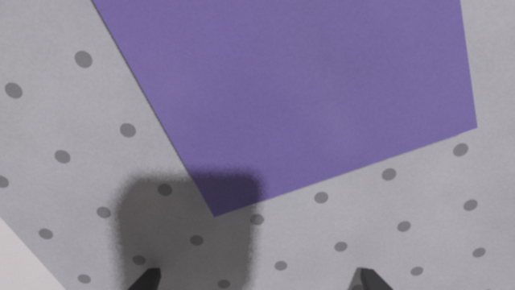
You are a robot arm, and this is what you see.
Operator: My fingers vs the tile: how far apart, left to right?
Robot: Right by 0.3 in.
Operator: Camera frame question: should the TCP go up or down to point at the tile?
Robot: Up.
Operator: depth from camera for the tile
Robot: ~3.3 in.
